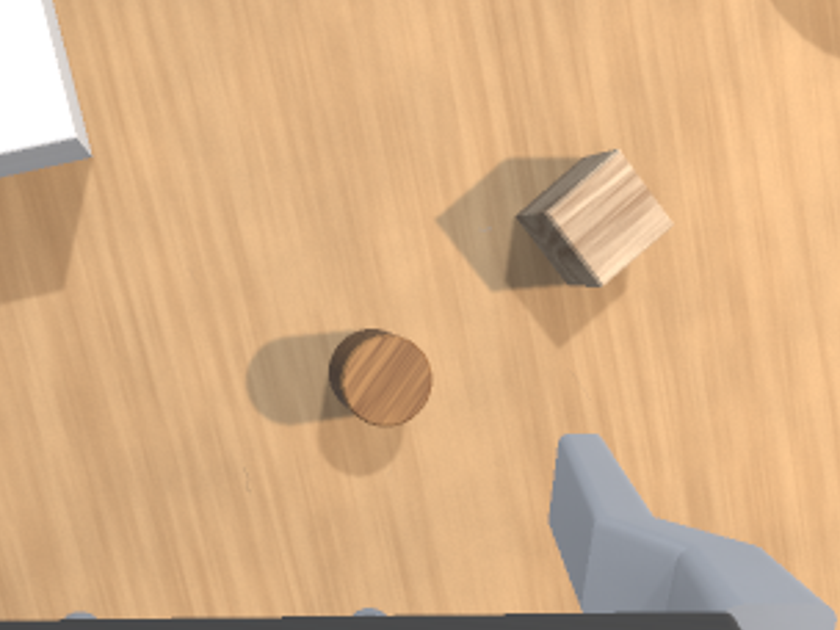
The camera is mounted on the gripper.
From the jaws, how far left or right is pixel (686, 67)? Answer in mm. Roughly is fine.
121 right
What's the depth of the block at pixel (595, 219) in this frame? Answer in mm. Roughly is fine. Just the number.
275
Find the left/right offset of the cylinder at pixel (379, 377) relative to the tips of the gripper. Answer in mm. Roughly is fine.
30 right
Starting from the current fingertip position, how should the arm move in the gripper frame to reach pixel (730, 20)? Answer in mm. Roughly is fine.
133 right / 50 up / 169 forward
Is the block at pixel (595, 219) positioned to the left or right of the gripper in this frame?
right
